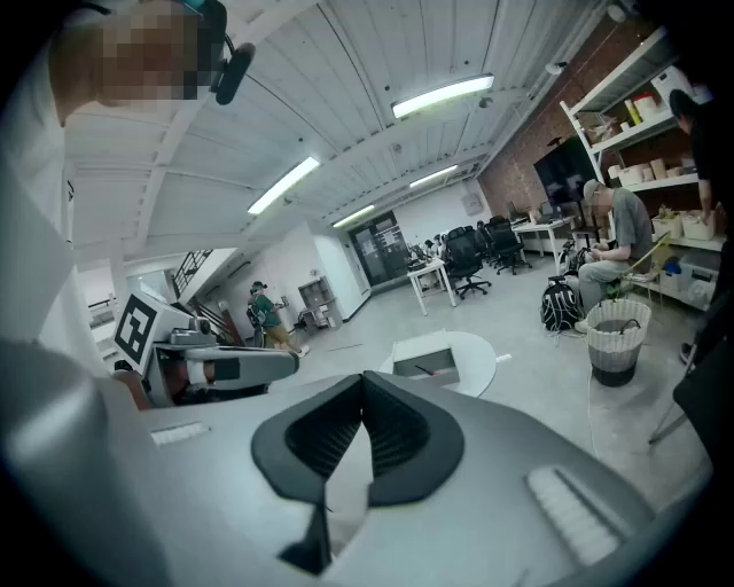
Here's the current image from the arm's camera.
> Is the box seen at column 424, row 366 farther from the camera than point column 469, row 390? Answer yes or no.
Yes
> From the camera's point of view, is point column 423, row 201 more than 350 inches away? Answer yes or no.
No
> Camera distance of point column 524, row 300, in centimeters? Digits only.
179
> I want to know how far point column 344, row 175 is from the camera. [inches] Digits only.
117
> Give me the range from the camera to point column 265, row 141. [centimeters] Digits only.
147
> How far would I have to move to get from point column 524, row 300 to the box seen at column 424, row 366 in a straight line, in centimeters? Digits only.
218
